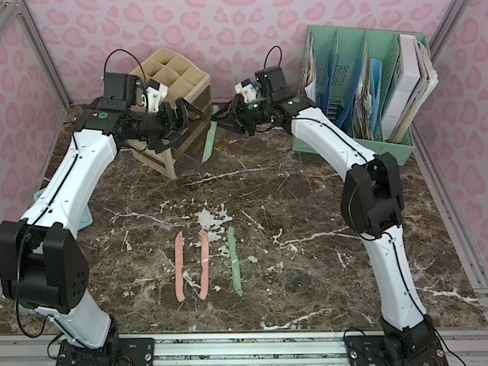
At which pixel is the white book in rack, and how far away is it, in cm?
(416, 77), 91.8 cm
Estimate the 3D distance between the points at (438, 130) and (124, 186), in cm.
98.0
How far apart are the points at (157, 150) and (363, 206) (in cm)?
43.6
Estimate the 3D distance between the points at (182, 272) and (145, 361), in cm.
19.5
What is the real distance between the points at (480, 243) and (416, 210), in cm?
17.8
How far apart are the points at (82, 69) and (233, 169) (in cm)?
60.2
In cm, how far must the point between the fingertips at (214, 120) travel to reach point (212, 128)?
2.4
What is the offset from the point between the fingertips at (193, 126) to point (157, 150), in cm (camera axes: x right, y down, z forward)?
-7.8, 5.4, -2.1
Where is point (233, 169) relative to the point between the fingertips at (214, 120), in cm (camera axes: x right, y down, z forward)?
5.5, 14.2, 10.7
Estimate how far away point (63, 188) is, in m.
0.499
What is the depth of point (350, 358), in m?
0.743
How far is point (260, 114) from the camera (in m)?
0.848
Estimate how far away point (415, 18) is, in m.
1.039
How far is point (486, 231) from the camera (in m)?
0.932
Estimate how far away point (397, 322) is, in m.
0.647
